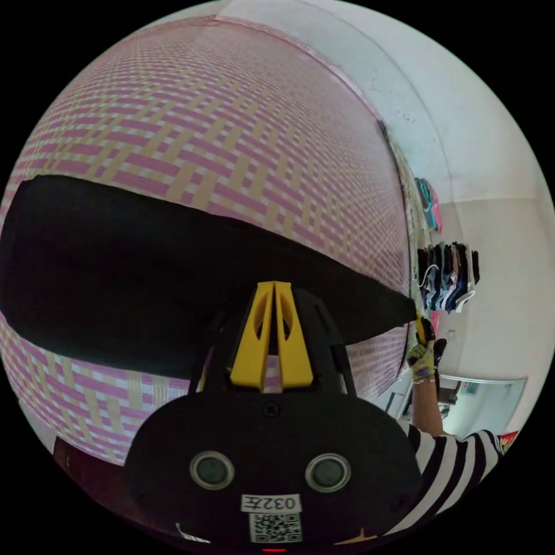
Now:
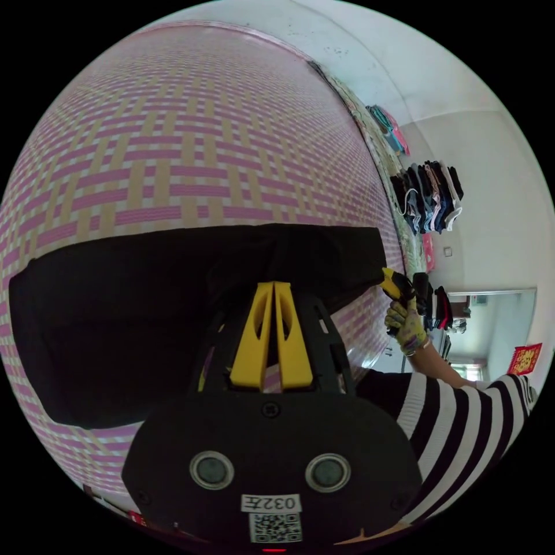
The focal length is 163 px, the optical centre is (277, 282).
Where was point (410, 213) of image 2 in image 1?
[427, 286]
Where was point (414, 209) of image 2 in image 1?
[431, 284]
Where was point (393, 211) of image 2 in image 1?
[412, 281]
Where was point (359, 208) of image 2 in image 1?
[385, 268]
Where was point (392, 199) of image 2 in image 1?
[414, 269]
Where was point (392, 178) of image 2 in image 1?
[419, 250]
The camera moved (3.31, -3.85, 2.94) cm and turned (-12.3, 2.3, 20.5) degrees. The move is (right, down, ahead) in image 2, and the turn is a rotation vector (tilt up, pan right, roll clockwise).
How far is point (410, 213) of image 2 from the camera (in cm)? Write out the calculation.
Match in image 1: (427, 286)
Lens distortion: too large to triangulate
Depth ≈ 56.0 cm
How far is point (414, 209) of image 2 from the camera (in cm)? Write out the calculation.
Match in image 1: (431, 284)
Lens distortion: too large to triangulate
Depth ≈ 54.5 cm
